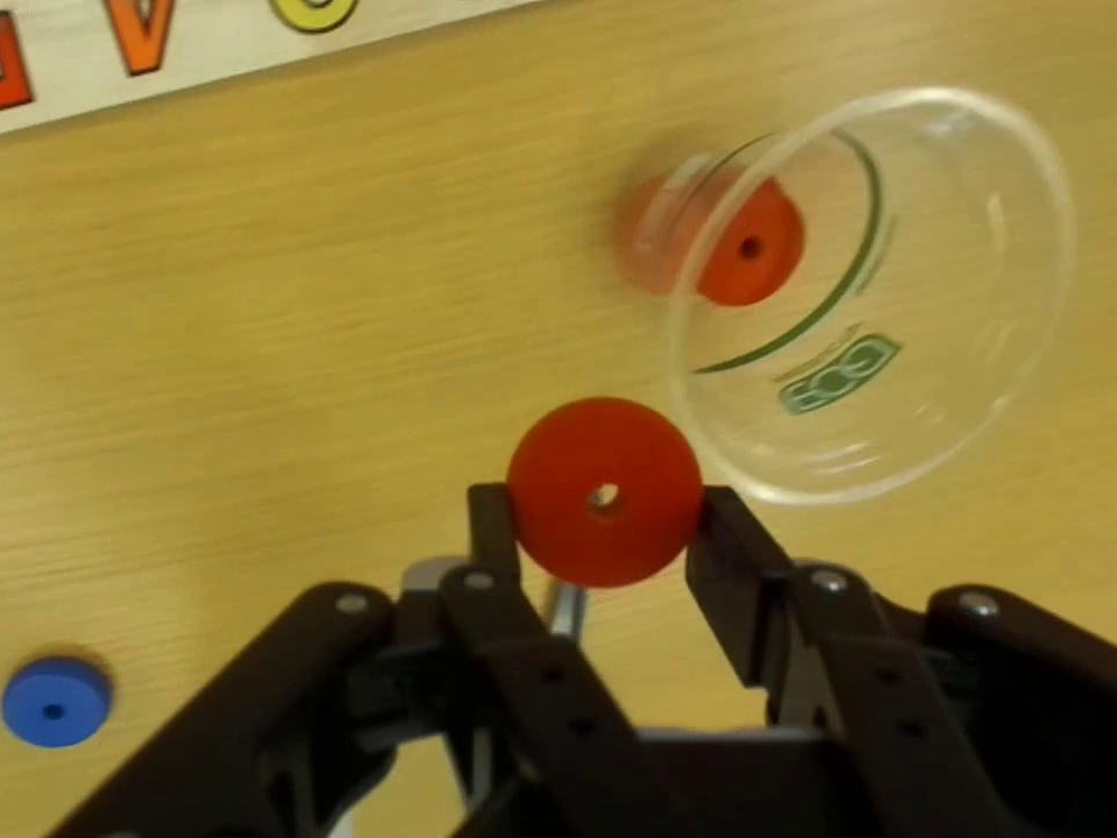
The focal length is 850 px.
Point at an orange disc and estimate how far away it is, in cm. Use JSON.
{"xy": [563, 466], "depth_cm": 16.2}
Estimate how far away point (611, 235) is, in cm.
28.6
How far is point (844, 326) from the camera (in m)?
0.314
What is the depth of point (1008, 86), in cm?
28.5
